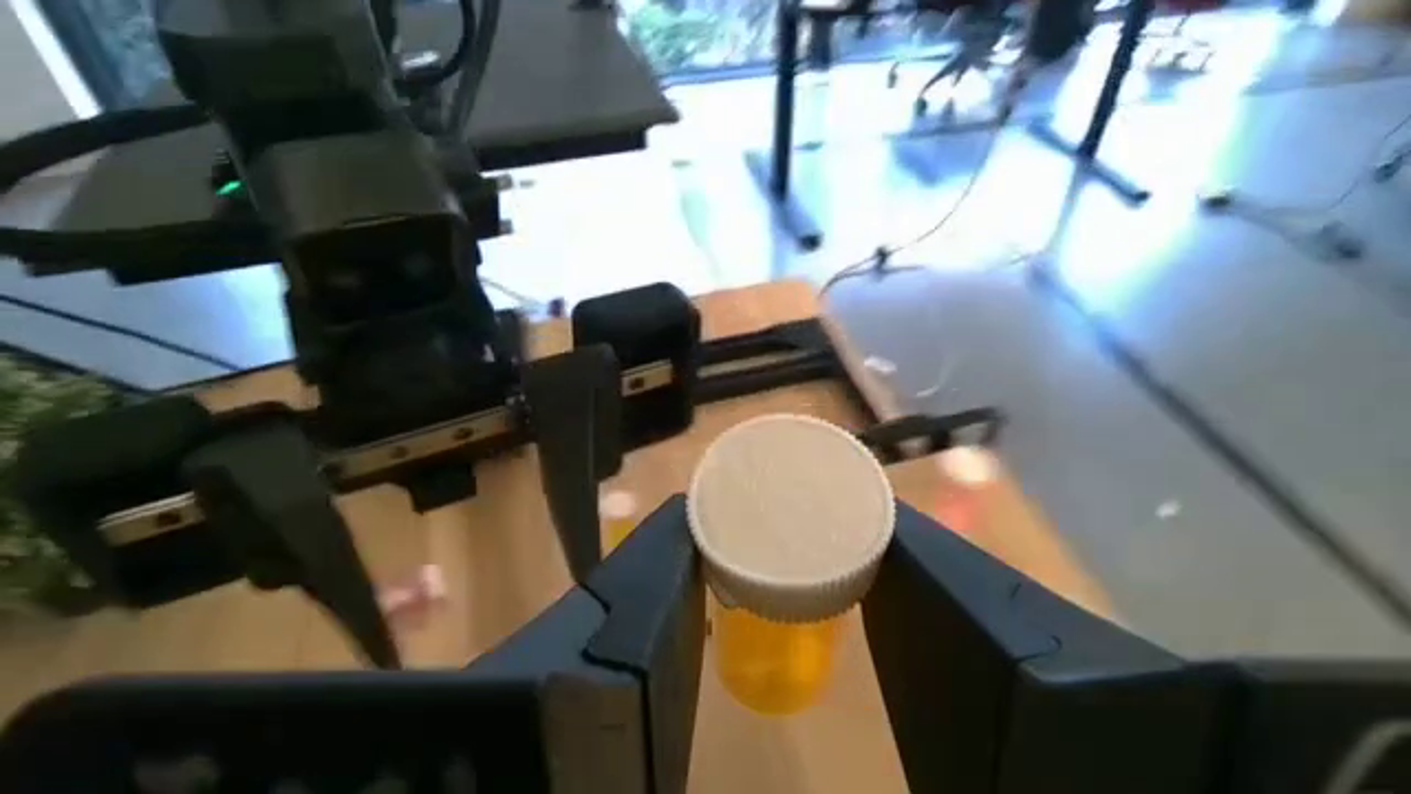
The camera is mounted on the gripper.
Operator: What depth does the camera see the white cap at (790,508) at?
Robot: It's roughly 9 centimetres from the lens.
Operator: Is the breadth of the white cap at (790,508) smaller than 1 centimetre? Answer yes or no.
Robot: No.
